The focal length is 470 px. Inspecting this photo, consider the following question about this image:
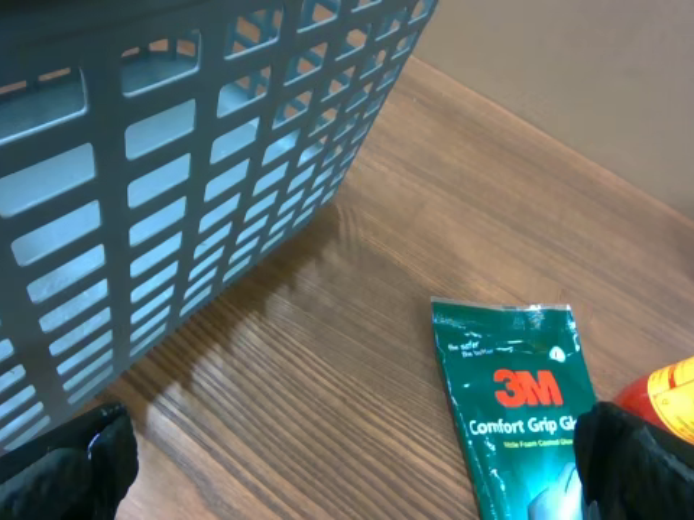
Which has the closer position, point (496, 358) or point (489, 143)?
point (496, 358)

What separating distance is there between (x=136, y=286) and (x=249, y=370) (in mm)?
133

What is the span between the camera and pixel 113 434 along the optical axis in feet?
0.30

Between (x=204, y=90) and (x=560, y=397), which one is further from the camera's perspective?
(x=560, y=397)

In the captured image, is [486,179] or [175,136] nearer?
[175,136]

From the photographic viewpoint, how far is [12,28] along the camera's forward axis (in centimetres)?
9.5

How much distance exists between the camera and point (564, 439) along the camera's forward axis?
34.3 cm

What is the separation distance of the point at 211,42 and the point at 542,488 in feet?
1.10

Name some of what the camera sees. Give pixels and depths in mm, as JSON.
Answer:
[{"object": "green packet", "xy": [518, 419], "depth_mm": 344}]

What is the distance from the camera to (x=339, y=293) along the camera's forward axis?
38.9 cm

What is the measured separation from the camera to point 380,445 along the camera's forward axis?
0.32 m

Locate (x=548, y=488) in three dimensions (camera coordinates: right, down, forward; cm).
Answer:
(14.1, 16.0, 31.9)

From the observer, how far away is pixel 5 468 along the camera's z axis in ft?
0.22

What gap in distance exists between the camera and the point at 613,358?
429 millimetres

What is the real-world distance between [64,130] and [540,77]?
0.64 metres

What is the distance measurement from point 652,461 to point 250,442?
0.27m

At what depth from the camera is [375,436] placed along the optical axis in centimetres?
32.3

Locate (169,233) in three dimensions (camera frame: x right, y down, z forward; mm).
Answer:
(-76, -12, 206)
